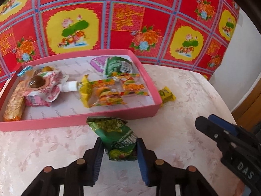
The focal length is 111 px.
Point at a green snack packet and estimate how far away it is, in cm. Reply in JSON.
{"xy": [118, 137], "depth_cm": 10.8}
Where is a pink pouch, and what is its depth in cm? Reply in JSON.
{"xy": [37, 101], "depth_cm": 14.0}
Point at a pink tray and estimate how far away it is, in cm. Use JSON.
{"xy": [72, 121], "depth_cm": 13.1}
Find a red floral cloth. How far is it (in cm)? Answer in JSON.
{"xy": [123, 20], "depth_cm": 17.3}
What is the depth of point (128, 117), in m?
0.150
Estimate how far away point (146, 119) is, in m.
0.164
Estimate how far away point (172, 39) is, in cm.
21.2
